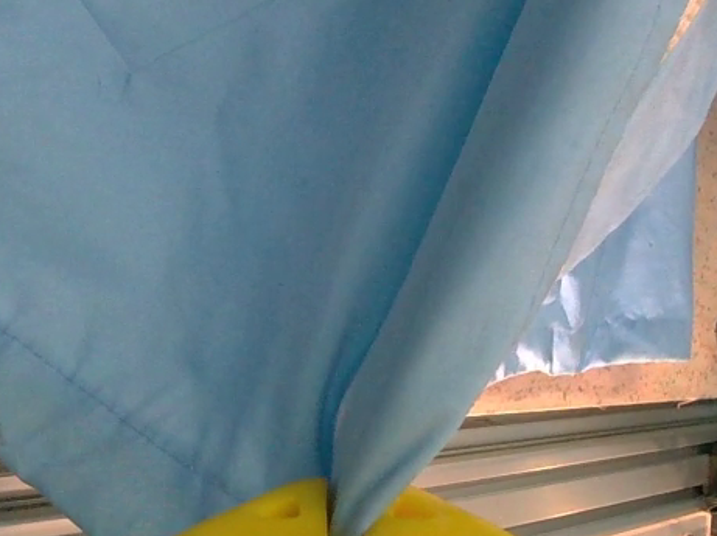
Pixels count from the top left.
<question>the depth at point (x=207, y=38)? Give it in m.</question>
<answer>0.229</answer>
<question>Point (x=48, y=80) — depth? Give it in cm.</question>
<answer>21.0</answer>
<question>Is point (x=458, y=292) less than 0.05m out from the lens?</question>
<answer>nope</answer>
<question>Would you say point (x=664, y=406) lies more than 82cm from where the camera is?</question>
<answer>nope</answer>
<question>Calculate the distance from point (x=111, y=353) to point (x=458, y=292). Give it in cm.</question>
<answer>16.3</answer>
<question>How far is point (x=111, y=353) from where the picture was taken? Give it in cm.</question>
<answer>21.1</answer>
